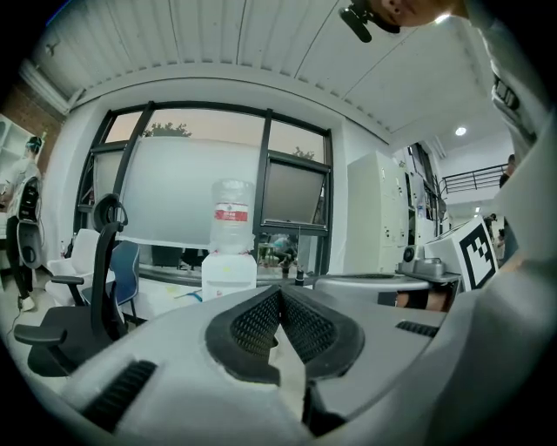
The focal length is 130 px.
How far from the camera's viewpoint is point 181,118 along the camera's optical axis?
4.105 ft

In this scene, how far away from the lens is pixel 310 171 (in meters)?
1.674

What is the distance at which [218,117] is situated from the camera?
1.385 m

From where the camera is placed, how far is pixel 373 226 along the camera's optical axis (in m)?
1.038

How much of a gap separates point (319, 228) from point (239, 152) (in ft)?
4.439

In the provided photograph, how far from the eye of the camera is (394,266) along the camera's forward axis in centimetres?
101.5

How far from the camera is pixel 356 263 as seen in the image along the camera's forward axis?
117.0cm

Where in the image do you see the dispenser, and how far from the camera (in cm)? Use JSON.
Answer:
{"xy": [229, 273], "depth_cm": 66.7}

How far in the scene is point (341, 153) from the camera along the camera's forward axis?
1532 mm

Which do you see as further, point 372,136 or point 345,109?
point 372,136

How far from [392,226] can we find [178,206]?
2.177 m

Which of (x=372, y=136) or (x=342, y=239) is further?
(x=372, y=136)

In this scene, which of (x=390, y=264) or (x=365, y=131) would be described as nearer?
(x=390, y=264)

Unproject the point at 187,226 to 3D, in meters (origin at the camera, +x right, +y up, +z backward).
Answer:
(-0.976, -0.056, -1.255)

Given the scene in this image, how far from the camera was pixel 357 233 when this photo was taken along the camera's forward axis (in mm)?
1213

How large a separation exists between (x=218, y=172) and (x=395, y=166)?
199.8cm

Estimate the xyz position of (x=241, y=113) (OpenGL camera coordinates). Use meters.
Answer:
(-0.500, 1.464, -1.467)

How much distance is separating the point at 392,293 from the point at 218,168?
1.637m
